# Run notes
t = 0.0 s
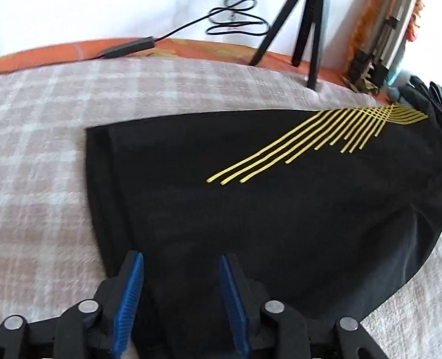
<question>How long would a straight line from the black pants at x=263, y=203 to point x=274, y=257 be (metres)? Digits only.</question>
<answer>0.040</answer>
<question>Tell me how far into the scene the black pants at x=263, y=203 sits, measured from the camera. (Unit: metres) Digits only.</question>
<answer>0.178</answer>
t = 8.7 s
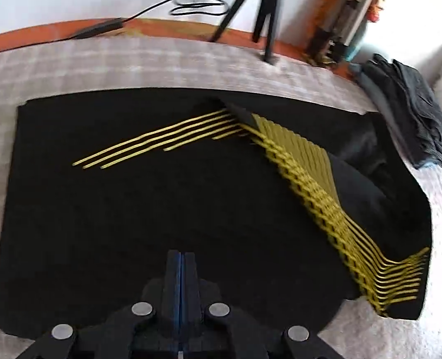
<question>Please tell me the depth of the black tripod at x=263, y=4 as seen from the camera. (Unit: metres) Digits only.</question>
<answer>0.337</answer>
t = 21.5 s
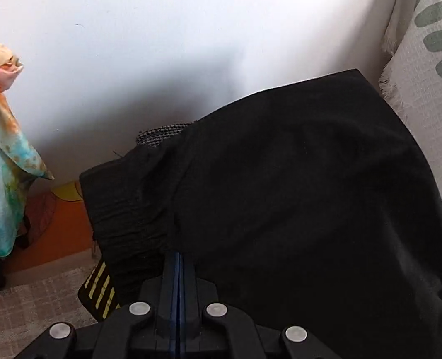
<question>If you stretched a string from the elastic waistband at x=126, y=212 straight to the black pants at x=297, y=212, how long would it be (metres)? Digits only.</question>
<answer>0.097</answer>
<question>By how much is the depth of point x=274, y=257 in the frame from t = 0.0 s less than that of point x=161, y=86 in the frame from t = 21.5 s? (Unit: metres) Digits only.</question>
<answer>0.050</answer>
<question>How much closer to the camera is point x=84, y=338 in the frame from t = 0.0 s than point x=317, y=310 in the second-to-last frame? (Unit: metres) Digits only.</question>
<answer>0.115</answer>
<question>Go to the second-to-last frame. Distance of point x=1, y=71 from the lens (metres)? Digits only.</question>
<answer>0.200</answer>
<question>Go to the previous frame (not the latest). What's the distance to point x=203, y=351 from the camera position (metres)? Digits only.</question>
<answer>0.062</answer>
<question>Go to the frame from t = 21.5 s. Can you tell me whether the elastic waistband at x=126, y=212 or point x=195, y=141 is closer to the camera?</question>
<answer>elastic waistband at x=126, y=212</answer>
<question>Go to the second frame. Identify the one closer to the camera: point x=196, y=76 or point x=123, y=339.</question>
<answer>point x=123, y=339</answer>
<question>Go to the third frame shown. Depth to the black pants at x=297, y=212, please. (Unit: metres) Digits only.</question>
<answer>0.146</answer>
